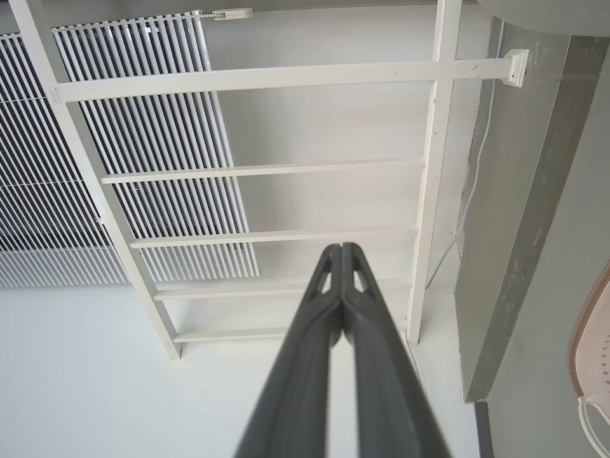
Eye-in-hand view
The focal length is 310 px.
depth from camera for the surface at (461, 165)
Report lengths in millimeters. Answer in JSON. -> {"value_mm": 979}
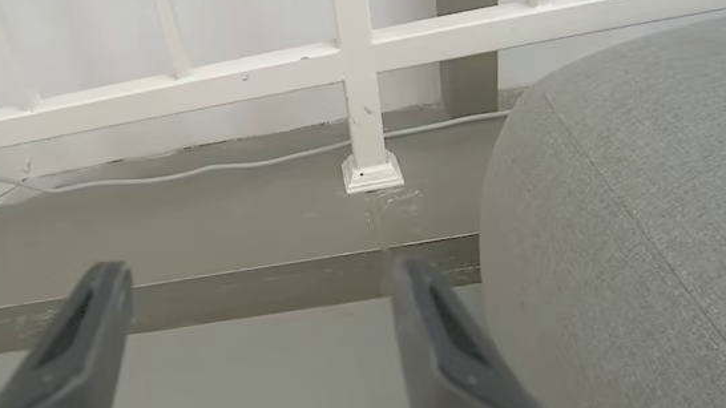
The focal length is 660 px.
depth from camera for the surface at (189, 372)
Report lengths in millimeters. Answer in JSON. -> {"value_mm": 710}
